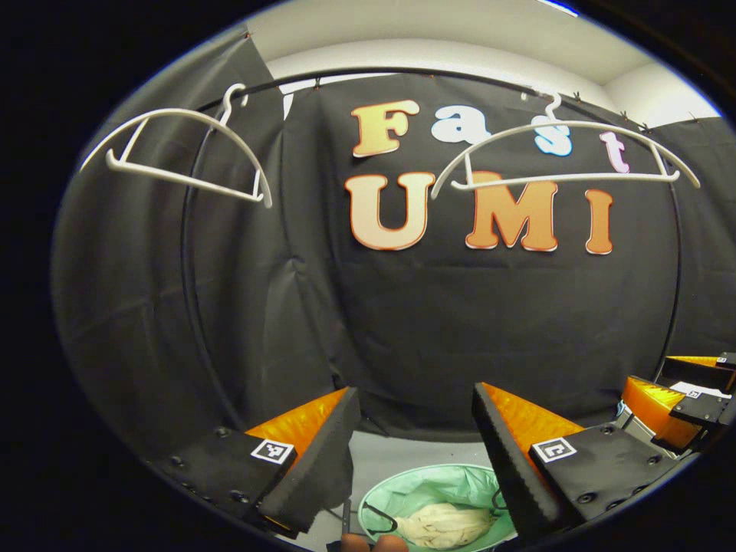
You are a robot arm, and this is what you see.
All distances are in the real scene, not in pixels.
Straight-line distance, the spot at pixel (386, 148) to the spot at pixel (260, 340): 862 mm.
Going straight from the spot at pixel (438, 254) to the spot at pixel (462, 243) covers 90 mm.
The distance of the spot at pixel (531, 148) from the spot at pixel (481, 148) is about 211 mm.
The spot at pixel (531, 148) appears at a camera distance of 654 mm.
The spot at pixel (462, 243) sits 750 mm from the camera.
